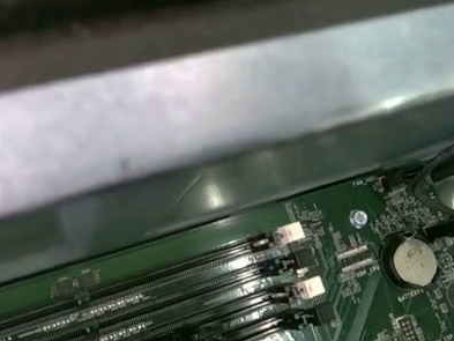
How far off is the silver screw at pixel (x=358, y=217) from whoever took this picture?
About 19.5 cm
